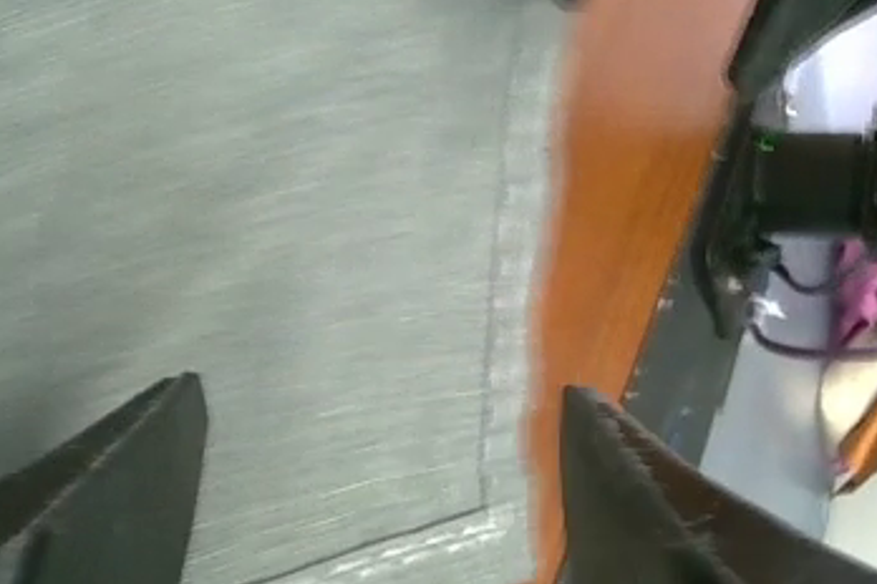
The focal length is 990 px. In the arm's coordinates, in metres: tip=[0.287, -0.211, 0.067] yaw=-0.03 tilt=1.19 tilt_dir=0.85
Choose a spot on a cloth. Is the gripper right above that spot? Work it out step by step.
Cloth: pixel (139, 44)
Where the gripper would land: (122, 365)
Gap right in the image ≈ 0.004 m
Gap up in the image ≈ 0.058 m
Image right, in the arm's axes = (cos(yaw), sin(yaw)) = (cos(-0.03), sin(-0.03)) = (1.000, -0.030)
Image up, in the arm's axes = (-sin(yaw), cos(yaw)) = (0.030, 1.000)
Move = gap right × image right + gap up × image up = 0.004 × (1.000, -0.030) + 0.058 × (0.030, 1.000) = (0.006, 0.058) m
Target = tip + move = (0.287, -0.211) + (0.006, 0.058) = (0.293, -0.153) m
Distance to move = √(0.006² + 0.058²) = 0.058 m
Lined up (within 0.02 m)? 0.058 ≥ 0.02, so no
